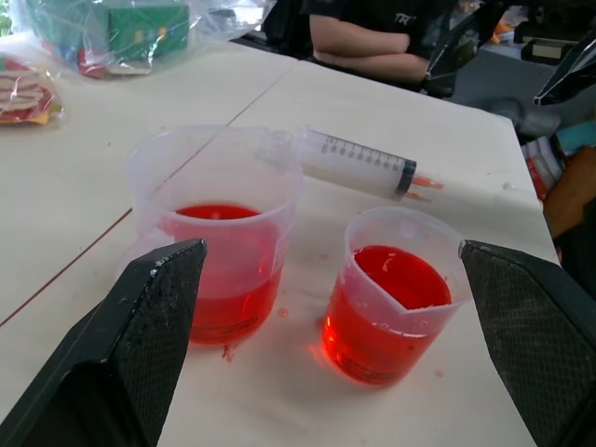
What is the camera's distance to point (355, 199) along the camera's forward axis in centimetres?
37.7

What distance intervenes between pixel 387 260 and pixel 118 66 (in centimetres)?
45.3

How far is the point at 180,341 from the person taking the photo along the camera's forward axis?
0.261 feet

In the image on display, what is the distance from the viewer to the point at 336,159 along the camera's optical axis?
388 mm

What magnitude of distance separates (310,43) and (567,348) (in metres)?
1.107

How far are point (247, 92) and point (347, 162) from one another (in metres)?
0.232

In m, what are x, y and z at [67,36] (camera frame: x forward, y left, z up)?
(0.455, 0.293, 0.239)

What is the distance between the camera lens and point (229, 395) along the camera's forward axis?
0.714ft

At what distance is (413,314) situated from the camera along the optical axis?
0.181 meters

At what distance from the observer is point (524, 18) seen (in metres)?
0.273

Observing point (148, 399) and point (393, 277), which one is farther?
point (393, 277)

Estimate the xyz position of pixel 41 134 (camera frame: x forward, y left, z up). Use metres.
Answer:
(0.370, 0.264, 0.093)

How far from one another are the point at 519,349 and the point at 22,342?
258 millimetres

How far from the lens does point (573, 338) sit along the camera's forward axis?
60 mm

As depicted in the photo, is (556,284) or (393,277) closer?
(556,284)

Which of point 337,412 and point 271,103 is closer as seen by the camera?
point 337,412

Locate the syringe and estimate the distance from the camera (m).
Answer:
(358,164), 0.385 m

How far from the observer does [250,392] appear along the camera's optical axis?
221mm
